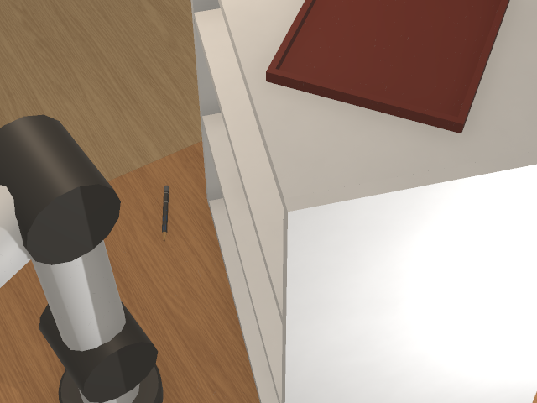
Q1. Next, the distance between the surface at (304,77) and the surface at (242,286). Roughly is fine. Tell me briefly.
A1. The distance of the surface at (304,77) from the surface at (242,286) is about 2 ft.

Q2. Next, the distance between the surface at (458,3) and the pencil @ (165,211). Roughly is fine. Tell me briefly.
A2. The distance of the surface at (458,3) from the pencil @ (165,211) is about 2 ft.

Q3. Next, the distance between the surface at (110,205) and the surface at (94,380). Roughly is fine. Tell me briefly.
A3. The distance of the surface at (110,205) from the surface at (94,380) is about 1 ft.

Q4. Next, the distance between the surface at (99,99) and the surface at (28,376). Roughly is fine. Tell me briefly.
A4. The distance of the surface at (99,99) from the surface at (28,376) is about 4 ft.

